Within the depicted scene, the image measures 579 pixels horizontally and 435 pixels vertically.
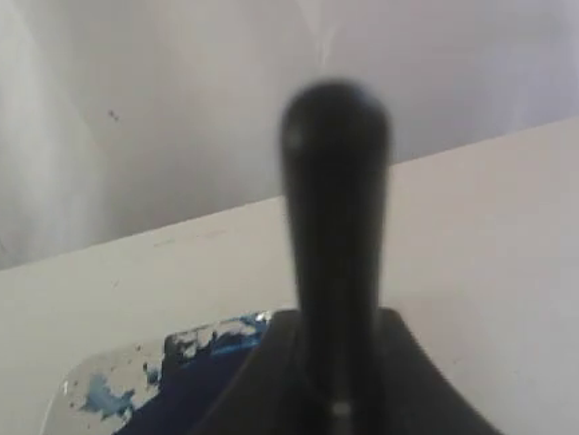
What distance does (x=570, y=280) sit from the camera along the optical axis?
446mm

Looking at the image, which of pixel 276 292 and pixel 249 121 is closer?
pixel 276 292

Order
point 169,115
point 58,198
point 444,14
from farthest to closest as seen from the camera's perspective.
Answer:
point 58,198 → point 169,115 → point 444,14

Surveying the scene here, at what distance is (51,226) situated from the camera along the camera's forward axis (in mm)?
747

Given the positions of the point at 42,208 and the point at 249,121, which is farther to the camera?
the point at 42,208

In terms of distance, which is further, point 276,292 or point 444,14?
point 444,14

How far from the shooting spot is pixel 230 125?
26.87 inches

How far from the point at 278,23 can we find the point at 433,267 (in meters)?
0.283

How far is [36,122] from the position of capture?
675mm

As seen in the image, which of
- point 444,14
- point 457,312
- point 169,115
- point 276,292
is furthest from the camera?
point 169,115

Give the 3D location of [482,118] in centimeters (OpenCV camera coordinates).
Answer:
(20.4, -10.5, 68.7)

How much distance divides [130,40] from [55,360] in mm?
295

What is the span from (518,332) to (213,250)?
0.927 feet

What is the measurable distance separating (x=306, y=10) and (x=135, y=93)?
0.188 metres

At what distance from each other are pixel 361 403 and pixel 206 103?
589mm

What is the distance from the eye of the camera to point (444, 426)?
0.260 feet

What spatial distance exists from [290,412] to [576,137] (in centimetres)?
55.7

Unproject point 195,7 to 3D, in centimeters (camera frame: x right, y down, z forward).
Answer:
(-8.7, -19.6, 61.1)

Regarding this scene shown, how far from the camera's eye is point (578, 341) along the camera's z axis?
0.406m

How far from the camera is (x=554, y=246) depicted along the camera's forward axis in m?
0.476

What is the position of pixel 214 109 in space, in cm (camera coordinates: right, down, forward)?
(-7.6, -11.1, 67.1)

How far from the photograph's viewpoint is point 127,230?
0.749 m

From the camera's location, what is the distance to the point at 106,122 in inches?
26.55
